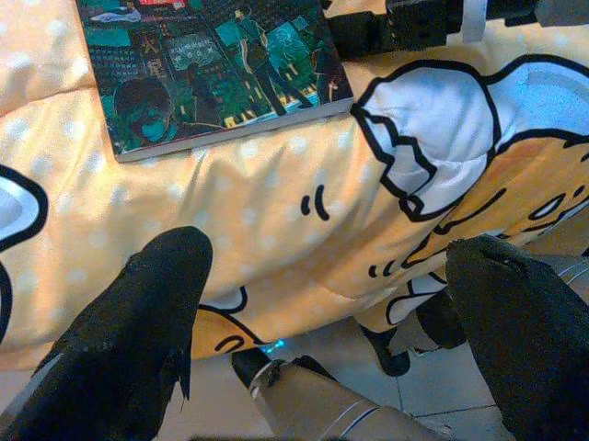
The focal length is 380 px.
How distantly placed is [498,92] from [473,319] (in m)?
0.221

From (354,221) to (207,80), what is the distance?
0.447 feet

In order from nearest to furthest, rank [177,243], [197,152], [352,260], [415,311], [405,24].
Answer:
[177,243], [405,24], [197,152], [352,260], [415,311]

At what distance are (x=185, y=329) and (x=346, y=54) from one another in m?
0.215

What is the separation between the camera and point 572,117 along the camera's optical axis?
26.9 centimetres

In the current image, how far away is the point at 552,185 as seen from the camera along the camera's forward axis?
0.304 metres

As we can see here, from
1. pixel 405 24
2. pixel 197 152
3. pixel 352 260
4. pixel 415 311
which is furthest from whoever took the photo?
pixel 415 311

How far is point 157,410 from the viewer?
68 millimetres

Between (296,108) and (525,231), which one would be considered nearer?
(296,108)

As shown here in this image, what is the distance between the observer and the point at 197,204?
9.00 inches

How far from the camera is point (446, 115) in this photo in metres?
0.244

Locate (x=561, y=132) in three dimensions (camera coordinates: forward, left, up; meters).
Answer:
(0.270, -0.192, 0.066)

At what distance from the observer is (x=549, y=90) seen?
262 mm

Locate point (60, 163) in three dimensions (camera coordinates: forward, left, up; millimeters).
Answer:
(214, 137, 34)

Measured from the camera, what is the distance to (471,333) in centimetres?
8.7

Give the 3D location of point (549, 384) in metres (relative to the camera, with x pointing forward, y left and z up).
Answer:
(0.063, -0.043, -0.027)

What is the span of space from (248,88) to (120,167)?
89 millimetres

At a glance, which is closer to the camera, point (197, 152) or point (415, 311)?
point (197, 152)

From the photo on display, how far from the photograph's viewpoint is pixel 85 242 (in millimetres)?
218

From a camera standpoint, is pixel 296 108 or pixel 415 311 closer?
pixel 296 108

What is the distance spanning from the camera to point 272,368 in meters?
0.431

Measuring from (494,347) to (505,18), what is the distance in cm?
17.5

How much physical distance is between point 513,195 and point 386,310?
0.283 m
